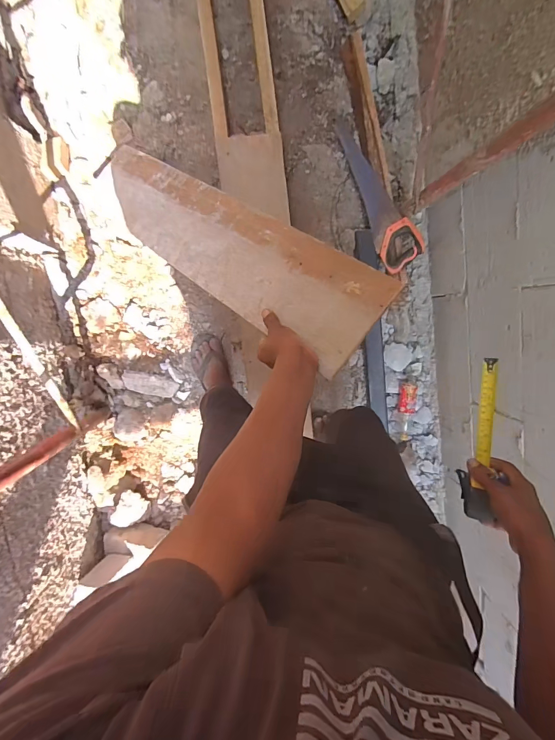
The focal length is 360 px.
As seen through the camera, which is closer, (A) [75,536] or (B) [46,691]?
(B) [46,691]

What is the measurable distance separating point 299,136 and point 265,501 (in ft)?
3.42

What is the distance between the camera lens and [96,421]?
3.900ft

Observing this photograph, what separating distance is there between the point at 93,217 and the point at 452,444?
4.227 feet

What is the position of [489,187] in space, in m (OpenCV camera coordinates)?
(0.473, -0.407, 0.803)

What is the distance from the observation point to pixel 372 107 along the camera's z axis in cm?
100.0

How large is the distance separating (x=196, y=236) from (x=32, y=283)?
58.7cm

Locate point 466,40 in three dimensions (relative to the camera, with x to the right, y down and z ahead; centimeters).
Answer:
(41.3, -71.9, 78.6)

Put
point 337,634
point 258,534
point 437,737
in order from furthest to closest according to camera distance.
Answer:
point 258,534 > point 337,634 > point 437,737

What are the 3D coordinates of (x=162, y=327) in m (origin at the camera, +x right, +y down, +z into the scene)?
(-0.362, -0.134, 1.137)

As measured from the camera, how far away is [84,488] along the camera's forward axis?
3.701 feet

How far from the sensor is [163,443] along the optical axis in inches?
46.75

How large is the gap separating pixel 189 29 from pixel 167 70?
0.11m

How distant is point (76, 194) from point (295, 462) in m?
1.05

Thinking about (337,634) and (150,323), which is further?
(150,323)

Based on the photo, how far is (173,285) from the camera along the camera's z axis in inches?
43.85

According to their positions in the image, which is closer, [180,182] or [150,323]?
[180,182]

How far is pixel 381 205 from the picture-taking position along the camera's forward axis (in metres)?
1.06

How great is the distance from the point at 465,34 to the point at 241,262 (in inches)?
28.66

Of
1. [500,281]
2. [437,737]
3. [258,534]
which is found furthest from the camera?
[500,281]

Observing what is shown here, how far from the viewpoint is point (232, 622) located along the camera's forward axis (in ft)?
0.73

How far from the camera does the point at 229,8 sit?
0.95 m

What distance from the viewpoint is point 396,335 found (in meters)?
1.17
